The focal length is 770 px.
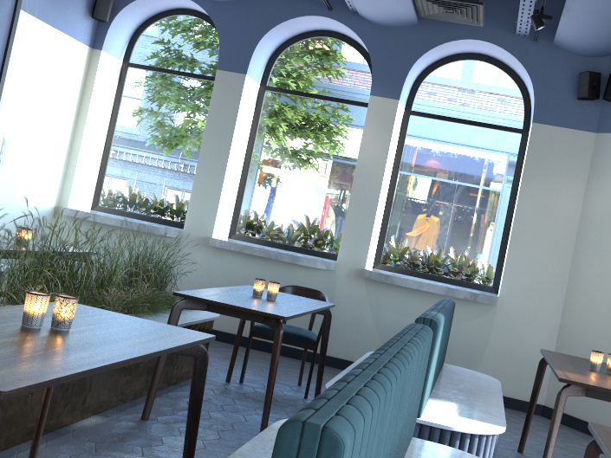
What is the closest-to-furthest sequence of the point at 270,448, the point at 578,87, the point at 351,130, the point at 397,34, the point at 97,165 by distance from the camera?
the point at 270,448 < the point at 578,87 < the point at 397,34 < the point at 351,130 < the point at 97,165

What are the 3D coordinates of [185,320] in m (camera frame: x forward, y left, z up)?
(5.44, 0.83, -0.64)

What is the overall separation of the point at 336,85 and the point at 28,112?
3045 millimetres

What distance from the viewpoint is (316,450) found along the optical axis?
1307mm

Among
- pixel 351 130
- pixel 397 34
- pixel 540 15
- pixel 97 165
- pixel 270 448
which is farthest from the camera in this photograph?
pixel 97 165

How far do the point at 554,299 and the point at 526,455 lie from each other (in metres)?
2.04

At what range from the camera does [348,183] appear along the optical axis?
8028 millimetres

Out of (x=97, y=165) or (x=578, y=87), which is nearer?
(x=578, y=87)

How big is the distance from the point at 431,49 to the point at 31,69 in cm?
378

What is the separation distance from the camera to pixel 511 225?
7.45m

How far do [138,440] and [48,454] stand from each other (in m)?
0.55

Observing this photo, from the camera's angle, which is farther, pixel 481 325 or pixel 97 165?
pixel 97 165

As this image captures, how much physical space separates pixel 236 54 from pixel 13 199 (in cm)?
256

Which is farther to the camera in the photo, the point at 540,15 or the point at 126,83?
the point at 126,83

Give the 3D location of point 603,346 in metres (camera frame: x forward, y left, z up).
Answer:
(6.57, -2.60, -1.03)

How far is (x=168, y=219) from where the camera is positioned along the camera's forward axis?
8473 millimetres

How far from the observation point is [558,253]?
7.03 m

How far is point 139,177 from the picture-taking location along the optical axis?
28.1 feet

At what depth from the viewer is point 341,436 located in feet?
4.29

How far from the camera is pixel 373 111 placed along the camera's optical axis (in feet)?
24.6

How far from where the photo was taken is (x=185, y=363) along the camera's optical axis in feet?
18.4

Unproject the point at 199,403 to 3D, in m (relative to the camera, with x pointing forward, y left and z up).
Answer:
(3.25, 0.44, -0.72)

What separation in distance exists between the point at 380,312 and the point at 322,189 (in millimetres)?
1503
